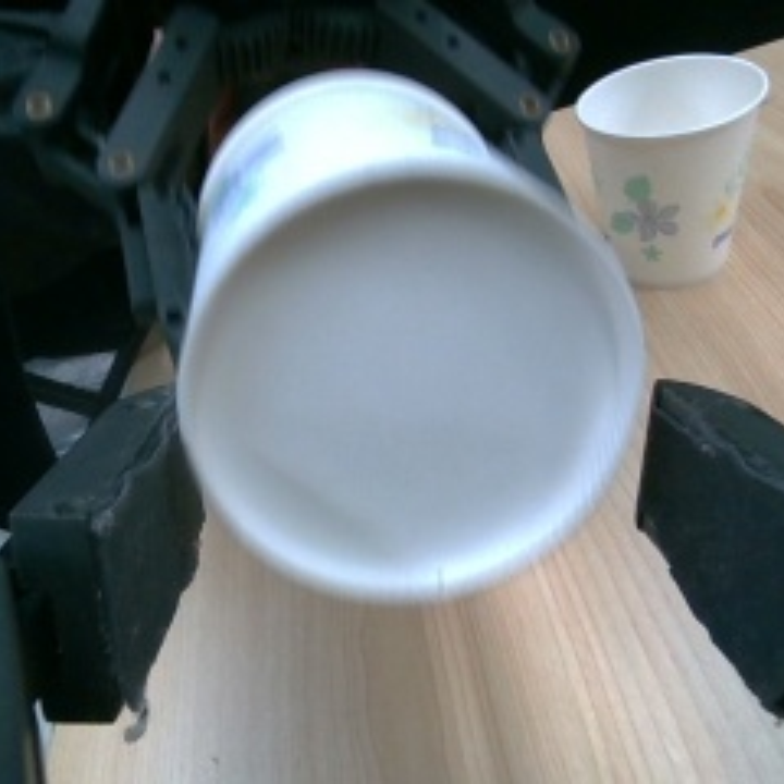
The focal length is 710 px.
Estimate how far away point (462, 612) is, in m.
0.237
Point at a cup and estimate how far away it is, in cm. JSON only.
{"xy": [668, 112], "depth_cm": 32.3}
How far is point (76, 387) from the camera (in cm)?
136.5
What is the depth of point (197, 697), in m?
0.243
